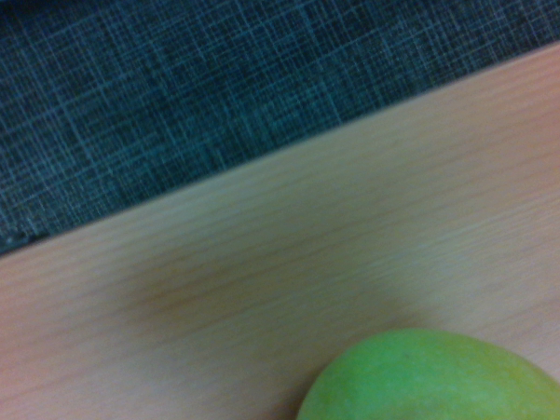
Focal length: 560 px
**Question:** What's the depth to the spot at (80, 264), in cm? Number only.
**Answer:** 12.1

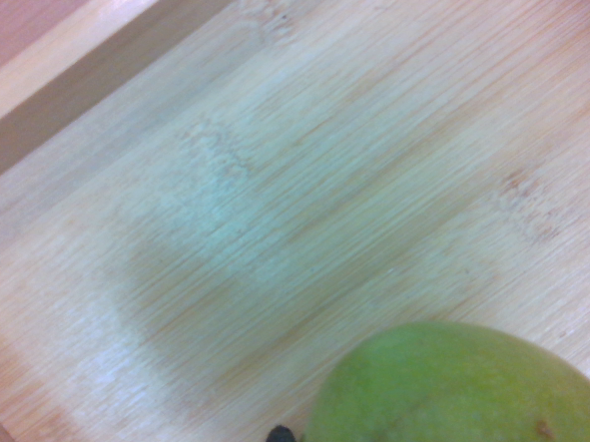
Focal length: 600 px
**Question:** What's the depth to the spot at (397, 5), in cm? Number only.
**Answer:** 14.4

